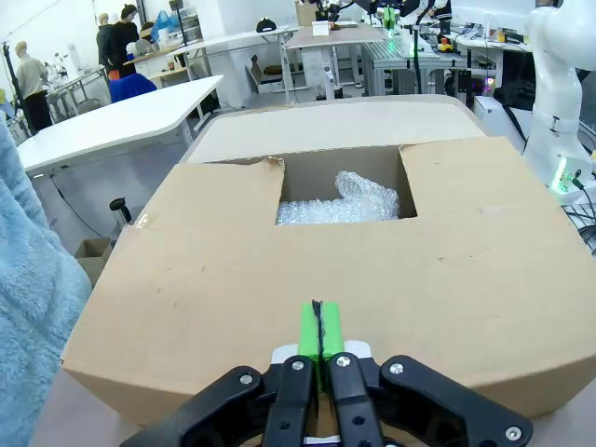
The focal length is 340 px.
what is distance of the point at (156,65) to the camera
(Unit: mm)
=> 3610 millimeters
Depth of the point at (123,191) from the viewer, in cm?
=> 250.2 centimeters
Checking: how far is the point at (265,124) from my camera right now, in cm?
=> 40.3 centimeters
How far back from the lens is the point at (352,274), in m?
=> 0.181 meters
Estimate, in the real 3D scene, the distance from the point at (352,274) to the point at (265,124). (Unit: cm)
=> 27.8 centimeters
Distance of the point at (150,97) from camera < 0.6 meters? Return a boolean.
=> False
